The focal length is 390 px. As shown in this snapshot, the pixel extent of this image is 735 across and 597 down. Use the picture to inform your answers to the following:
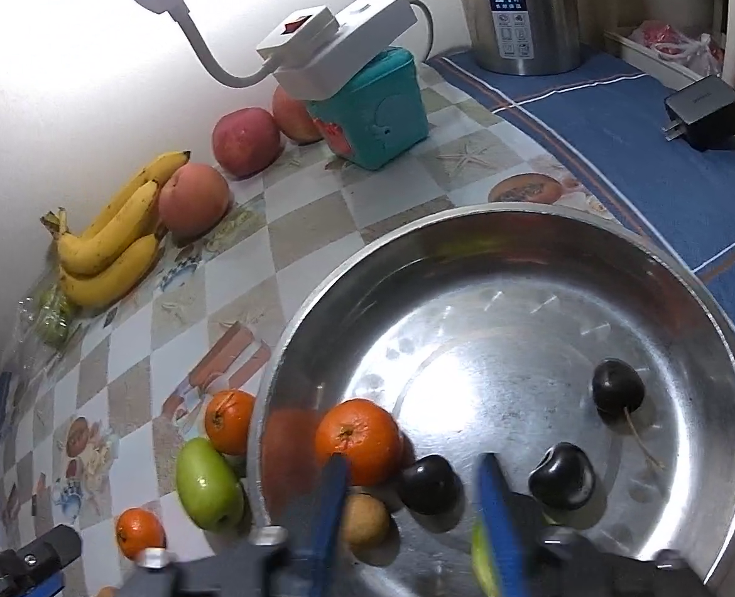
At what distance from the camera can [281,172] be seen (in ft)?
1.186

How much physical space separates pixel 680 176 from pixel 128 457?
0.466m

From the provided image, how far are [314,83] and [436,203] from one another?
4.63 inches

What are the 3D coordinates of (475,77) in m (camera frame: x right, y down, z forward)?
(0.106, -0.245, 0.358)

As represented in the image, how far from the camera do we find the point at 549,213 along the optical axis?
7.10 inches

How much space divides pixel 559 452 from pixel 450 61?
446mm

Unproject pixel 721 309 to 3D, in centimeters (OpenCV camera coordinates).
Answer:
(19.0, -0.4, 14.5)

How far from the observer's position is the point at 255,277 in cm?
27.9

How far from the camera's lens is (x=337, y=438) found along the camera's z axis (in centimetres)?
15.4

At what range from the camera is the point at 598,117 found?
26.4cm

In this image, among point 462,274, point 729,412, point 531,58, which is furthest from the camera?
point 531,58

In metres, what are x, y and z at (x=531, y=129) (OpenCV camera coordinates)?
(0.128, -0.145, 0.276)

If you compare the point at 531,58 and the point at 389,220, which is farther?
the point at 531,58

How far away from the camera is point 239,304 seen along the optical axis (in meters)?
0.272

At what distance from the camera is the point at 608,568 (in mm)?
51

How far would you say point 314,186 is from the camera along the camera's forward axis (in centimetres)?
32.1

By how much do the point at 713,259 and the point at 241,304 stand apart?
0.318 meters

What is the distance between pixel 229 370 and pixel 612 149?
1.056 ft

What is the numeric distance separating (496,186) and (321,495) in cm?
22.8

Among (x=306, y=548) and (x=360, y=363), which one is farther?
(x=360, y=363)

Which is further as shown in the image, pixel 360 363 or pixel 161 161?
pixel 161 161

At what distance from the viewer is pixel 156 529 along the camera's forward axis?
18.4cm

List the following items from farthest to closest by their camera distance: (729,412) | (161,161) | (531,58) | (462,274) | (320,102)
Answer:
1. (161,161)
2. (531,58)
3. (320,102)
4. (462,274)
5. (729,412)
